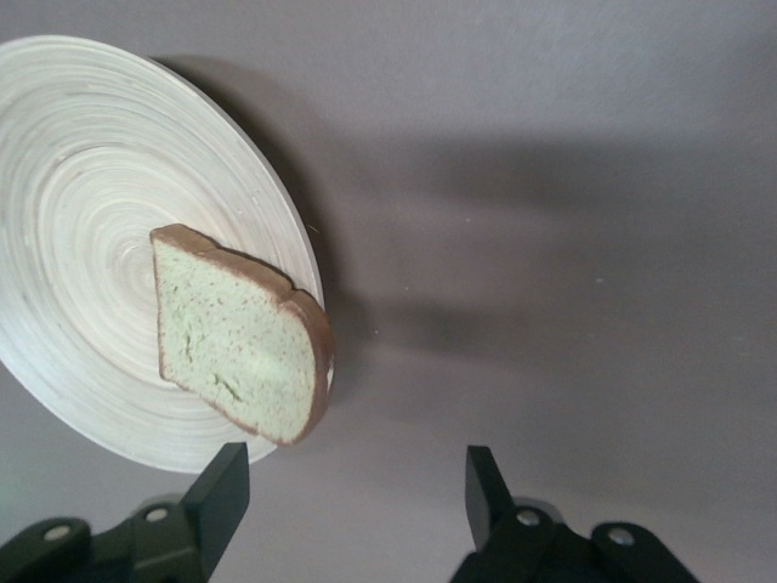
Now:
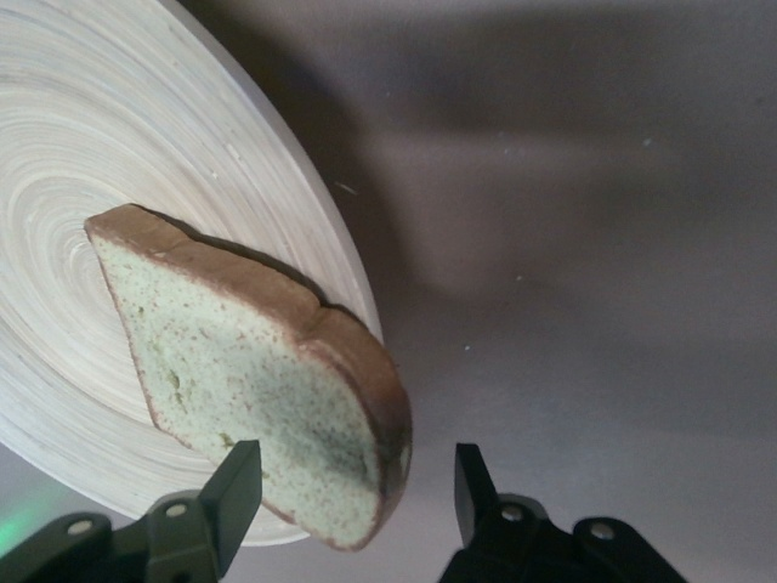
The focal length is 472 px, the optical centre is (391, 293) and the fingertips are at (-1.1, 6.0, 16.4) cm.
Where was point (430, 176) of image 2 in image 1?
[361, 227]
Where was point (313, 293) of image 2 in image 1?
[288, 281]
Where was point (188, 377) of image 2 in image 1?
[200, 333]
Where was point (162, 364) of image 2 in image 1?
[180, 327]
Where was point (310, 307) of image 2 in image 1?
[286, 287]
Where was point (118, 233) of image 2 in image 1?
[175, 239]
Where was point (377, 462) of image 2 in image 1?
[315, 373]
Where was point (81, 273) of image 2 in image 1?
[128, 266]
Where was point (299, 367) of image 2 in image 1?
[277, 318]
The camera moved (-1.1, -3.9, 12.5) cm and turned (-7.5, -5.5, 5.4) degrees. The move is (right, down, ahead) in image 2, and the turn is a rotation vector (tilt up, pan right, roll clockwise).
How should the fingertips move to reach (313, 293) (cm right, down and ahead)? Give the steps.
In image 1: (288, 281)
Lens distortion: small
With the camera's turn undone = (288, 281) rotated by (7.5, 5.5, -5.4) degrees = (330, 227)
Parallax in y = 227 − 293 = -66 px
Pixels from centre = 227 − 293 = -66 px
Depth = (focal length × move down − pixels from centre × move ahead) ÷ parallax = (472 × (-3.9) − (-66) × 12.5) ÷ (-66) = (-1840.8 − (-825)) ÷ (-66) = -1015.8 ÷ (-66) = 15.4 cm
Right of the camera = (x − centre x) × depth ÷ focal length = (313 − 391) × 15.4 ÷ 472 = -2.5 cm
Down from the camera = (y − centre y) × depth ÷ focal length = (293 − 293) × 15.4 ÷ 472 = 0.0 cm
Offset = (right, down, depth) − fingertips = (-2.5, 0.0, 15.4) − (-1.1, 6.0, 16.4) = (-1.4, -6.0, -1.0) cm
Between the fingers? no
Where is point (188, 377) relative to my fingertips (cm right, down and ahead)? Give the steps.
In image 1: (200, 333)
Lens distortion: small
With the camera's turn undone = (200, 333) rotated by (7.5, 5.5, -5.4) degrees = (253, 286)
Parallax in y = 286 − 377 = -91 px
Pixels from centre = 286 − 293 = -7 px
Depth = (focal length × move down − pixels from centre × move ahead) ÷ parallax = (472 × (-3.9) − (-7) × 12.5) ÷ (-91) = (-1840.8 − (-87.5)) ÷ (-91) = -1753.3 ÷ (-91) = 19.3 cm
Right of the camera = (x − centre x) × depth ÷ focal length = (188 − 391) × 19.3 ÷ 472 = -8.3 cm
Down from the camera = (y − centre y) × depth ÷ focal length = (377 − 293) × 19.3 ÷ 472 = 3.4 cm
Offset = (right, down, depth) − fingertips = (-8.3, 3.4, 19.3) − (-1.1, 6.0, 16.4) = (-7.2, -2.6, 2.9) cm
Between the fingers? no
